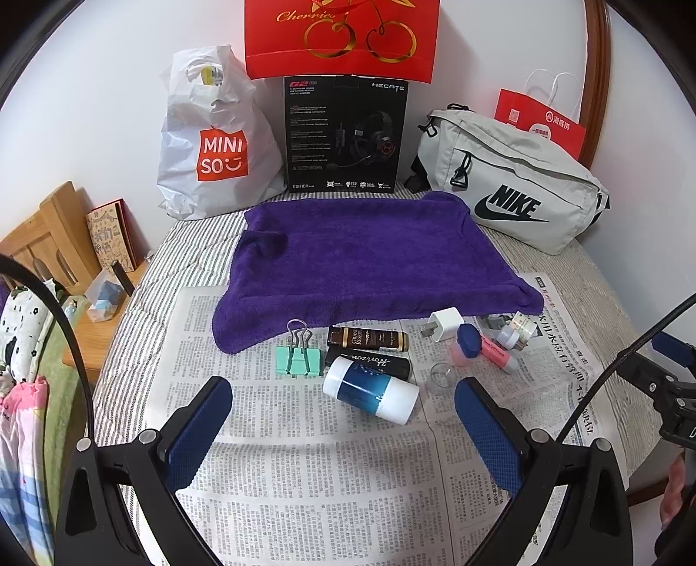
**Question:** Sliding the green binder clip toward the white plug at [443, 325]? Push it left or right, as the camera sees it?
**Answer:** right

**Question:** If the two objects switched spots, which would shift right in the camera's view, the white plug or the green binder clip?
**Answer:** the green binder clip

